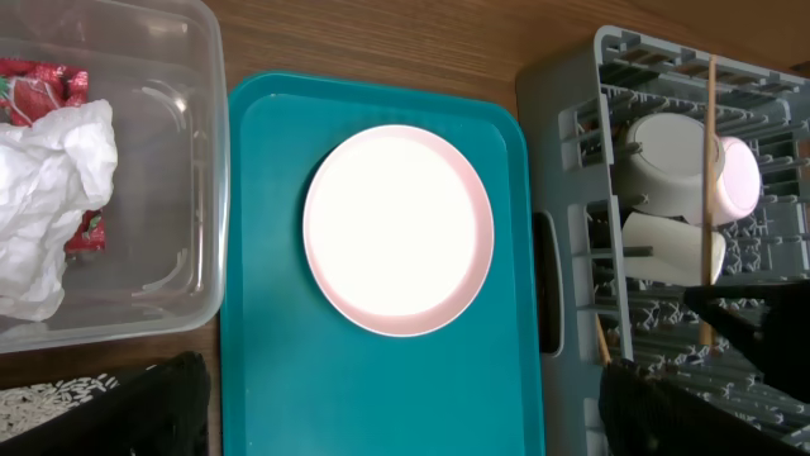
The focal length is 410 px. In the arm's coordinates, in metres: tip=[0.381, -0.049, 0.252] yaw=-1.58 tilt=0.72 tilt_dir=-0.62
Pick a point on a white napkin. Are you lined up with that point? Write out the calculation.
White napkin: pixel (44, 190)
Going straight down, the gripper lands at: (258, 304)
Error right in the image ≈ -0.124 m
Error up in the image ≈ 0.069 m
Image right, in the arm's axes = (cos(yaw), sin(yaw)) = (cos(-1.58), sin(-1.58)) = (-0.009, -1.000)
Image up, in the arm's axes = (-sin(yaw), cos(yaw)) = (1.000, -0.009)
Move = error right × image right + error up × image up = -0.124 × (-0.009, -1.000) + 0.069 × (1.000, -0.009) = (0.070, 0.123) m
Target = tip + move = (0.381, -0.049) + (0.070, 0.123) = (0.451, 0.074) m
Length of the move = √(0.070² + 0.123²) = 0.142 m
Lined up (within 0.02 m)? 0.142 ≥ 0.02, so no
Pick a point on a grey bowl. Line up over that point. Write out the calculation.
Grey bowl: pixel (671, 157)
Going straight down, the gripper lands at: (258, 304)
Error right in the image ≈ 0.380 m
Error up in the image ≈ 0.145 m
Image right, in the arm's axes = (cos(yaw), sin(yaw)) = (cos(-1.58), sin(-1.58)) = (-0.009, -1.000)
Image up, in the arm's axes = (-sin(yaw), cos(yaw)) = (1.000, -0.009)
Move = error right × image right + error up × image up = 0.380 × (-0.009, -1.000) + 0.145 × (1.000, -0.009) = (0.142, -0.381) m
Target = tip + move = (0.381, -0.049) + (0.142, -0.381) = (0.523, -0.430) m
Length of the move = √(0.142² + (-0.381)²) = 0.407 m
Lined up to begin with (within 0.02 m)? 0.407 ≥ 0.02, so no
